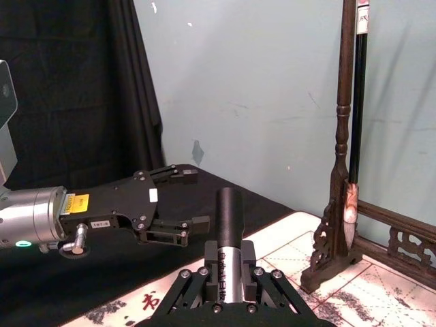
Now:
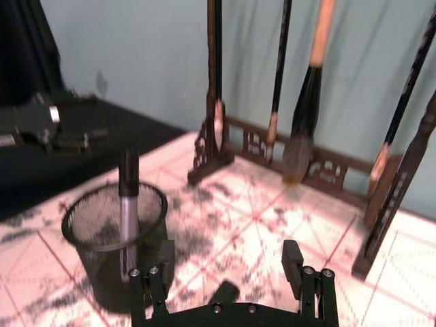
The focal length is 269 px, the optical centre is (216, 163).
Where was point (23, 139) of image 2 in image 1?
[118, 222]
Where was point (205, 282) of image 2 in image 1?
out of view
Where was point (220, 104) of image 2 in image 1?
[355, 190]
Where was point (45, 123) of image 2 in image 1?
[143, 208]
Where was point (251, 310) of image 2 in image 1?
on the gripper
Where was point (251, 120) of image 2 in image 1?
[384, 203]
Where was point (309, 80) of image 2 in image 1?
out of view
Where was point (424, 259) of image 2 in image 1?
out of view
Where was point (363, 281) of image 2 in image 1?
out of view
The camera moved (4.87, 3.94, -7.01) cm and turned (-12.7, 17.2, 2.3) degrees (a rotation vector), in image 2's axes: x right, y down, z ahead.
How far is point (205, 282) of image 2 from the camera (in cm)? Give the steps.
Same point in image 1: out of view, so can't triangulate
Depth ~ 28.4 cm
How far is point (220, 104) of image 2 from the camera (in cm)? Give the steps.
Same point in image 1: (355, 190)
Lens distortion: small
Without the rotation = (355, 190) rotated by (12.7, -17.2, -2.3) degrees = (264, 126)
Shift in x = 264 - 220 = 44 px
Pixels from centre = 264 - 216 = 48 px
Depth = (focal length * move right - pixels from centre * move ahead) / shift = (269 * 4.87 - 48 * (-7.01)) / 44 = (1310.03 - (-336.48)) / 44 = 1646.51 / 44 = 37.4 cm
